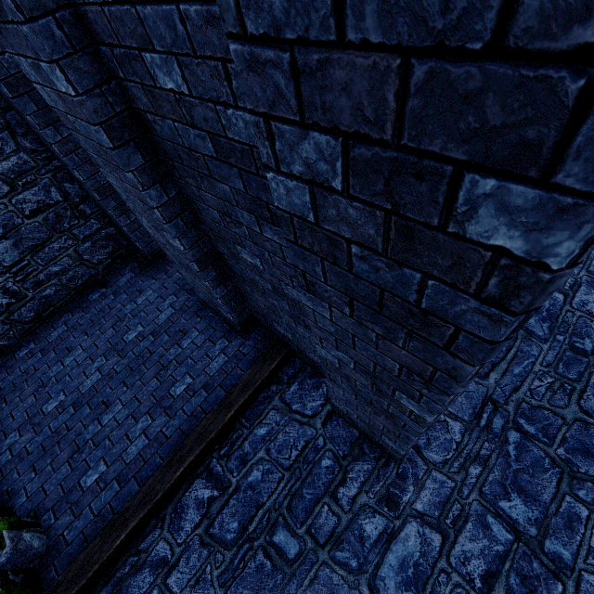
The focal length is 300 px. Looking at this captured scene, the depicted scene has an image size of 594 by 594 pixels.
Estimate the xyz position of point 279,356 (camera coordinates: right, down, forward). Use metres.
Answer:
(-0.25, 0.88, 4.36)

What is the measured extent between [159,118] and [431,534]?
469cm

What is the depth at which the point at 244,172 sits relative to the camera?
181 centimetres

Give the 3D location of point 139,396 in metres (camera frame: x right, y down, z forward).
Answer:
(-2.36, 1.50, 4.46)

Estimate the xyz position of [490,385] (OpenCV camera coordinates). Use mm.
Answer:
(2596, 1189, 3984)

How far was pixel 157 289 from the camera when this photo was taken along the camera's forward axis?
567 centimetres

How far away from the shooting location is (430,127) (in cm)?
61

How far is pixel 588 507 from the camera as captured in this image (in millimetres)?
3154

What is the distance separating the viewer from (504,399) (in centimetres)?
386

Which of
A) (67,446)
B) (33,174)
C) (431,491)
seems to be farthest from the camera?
(33,174)

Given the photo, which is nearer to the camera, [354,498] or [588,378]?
[354,498]

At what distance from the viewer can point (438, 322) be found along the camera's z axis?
1.06m

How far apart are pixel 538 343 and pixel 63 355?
7.53 metres

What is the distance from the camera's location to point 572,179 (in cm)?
52

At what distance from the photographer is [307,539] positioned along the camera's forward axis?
11.2ft

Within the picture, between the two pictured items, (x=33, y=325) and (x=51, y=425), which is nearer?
(x=51, y=425)

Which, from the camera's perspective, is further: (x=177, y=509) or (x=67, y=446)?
(x=67, y=446)

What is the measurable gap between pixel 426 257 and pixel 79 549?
5.00 metres

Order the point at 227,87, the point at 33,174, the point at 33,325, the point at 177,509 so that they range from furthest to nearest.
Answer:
1. the point at 33,325
2. the point at 33,174
3. the point at 177,509
4. the point at 227,87

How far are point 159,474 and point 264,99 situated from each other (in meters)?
4.35

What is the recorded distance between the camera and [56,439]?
4.31m

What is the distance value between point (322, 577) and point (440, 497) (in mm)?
1571

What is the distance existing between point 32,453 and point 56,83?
15.8ft
